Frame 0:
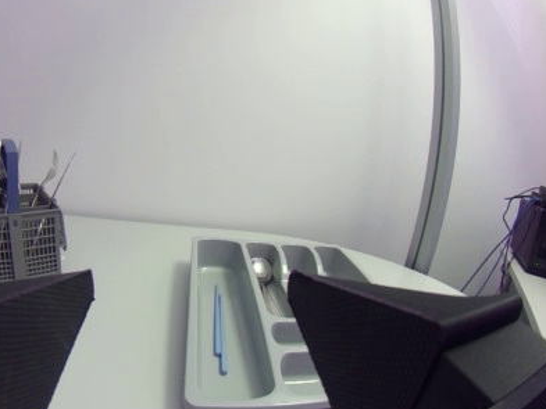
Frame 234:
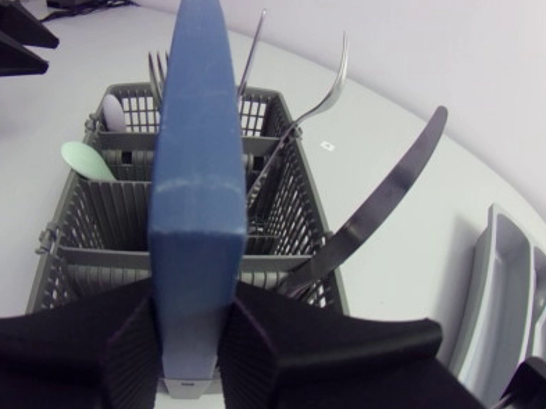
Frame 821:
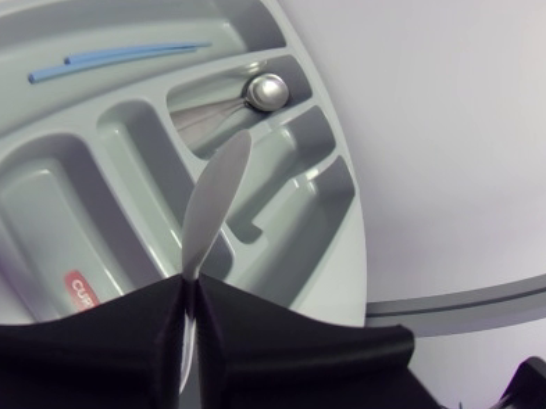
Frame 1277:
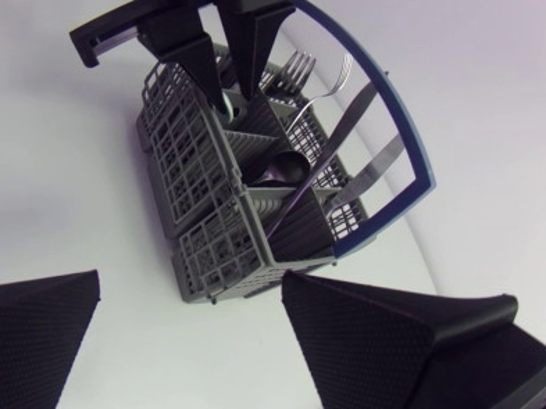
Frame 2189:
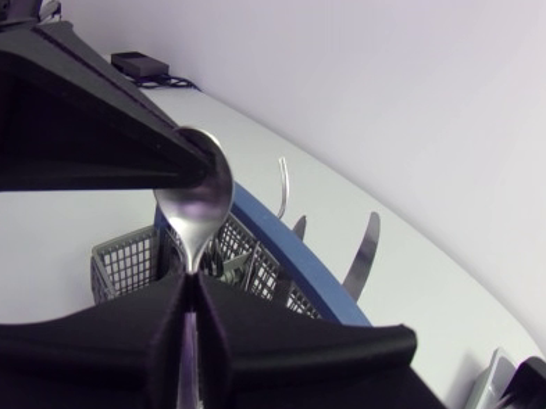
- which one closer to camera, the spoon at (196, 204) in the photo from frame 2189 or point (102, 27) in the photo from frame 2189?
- The closer one is the spoon at (196, 204) in the photo from frame 2189.
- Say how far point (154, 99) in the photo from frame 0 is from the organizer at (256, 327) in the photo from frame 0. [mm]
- Close to 602 mm.
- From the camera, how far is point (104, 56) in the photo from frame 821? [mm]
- Somewhere near 193 mm.
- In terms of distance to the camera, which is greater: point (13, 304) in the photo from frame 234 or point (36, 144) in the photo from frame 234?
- The farther one is point (36, 144) in the photo from frame 234.
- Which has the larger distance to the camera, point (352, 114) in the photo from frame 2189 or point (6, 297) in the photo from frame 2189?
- My answer is point (352, 114) in the photo from frame 2189.
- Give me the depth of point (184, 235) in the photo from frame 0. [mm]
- That's 712 mm.
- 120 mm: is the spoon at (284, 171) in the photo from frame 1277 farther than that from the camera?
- Yes
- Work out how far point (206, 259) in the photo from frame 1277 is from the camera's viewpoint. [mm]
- Close to 224 mm.
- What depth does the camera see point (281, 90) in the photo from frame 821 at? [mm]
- About 358 mm from the camera.
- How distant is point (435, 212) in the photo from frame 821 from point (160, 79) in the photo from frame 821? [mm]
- Somewhere around 633 mm.
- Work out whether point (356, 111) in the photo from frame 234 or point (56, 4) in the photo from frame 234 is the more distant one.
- point (56, 4) in the photo from frame 234
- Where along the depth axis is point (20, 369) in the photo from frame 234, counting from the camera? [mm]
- Somewhere near 32 mm.
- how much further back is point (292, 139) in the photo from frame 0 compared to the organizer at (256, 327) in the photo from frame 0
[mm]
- Approximately 457 mm.
